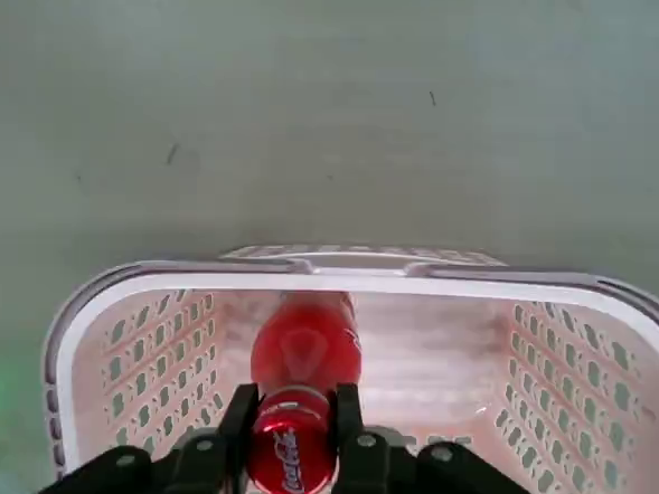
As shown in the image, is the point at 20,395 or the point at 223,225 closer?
the point at 223,225

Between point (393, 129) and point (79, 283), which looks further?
point (79, 283)

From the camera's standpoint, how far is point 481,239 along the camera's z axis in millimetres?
345

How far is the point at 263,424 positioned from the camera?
12.4cm

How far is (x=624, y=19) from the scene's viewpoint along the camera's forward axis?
0.296 meters

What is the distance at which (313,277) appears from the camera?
0.185 metres

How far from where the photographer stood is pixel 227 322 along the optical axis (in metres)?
0.366

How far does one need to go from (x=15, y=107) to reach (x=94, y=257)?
135mm

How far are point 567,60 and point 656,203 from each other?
0.127m

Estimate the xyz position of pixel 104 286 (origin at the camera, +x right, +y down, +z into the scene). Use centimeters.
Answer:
(-9.9, 1.7, 18.8)

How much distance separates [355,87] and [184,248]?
192mm

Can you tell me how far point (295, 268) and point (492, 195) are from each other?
0.209 metres

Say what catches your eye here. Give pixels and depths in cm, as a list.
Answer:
- lattice walls (132, 360): 24.1 cm

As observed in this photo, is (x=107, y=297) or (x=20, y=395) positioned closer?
(x=107, y=297)

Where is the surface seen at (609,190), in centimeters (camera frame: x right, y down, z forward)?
(21.0, -4.3, 32.7)

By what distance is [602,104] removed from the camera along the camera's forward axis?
0.311 metres

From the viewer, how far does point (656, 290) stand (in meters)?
0.344

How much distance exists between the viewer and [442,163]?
0.331 metres
